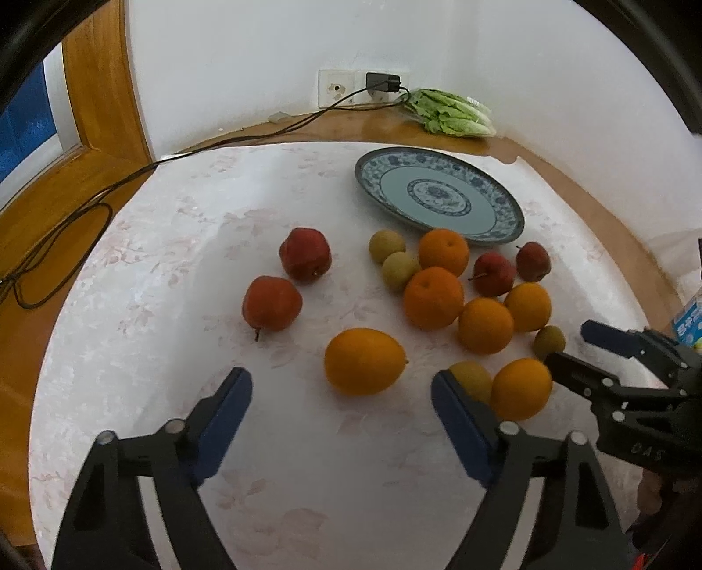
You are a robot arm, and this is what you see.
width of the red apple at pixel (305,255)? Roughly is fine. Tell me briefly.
roughly 0.03 meters
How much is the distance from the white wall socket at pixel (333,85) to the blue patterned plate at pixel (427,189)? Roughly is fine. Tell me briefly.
Roughly 0.38 meters in a straight line.
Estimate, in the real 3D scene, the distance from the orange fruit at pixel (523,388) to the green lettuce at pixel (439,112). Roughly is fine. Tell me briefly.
approx 0.50 meters
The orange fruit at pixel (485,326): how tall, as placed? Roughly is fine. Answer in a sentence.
I'd say 0.03 meters.
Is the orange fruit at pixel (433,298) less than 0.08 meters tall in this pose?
Yes.
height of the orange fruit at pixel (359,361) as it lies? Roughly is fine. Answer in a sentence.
It's 0.03 meters tall.
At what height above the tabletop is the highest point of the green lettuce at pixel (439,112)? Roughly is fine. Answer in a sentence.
It reaches 0.07 meters.
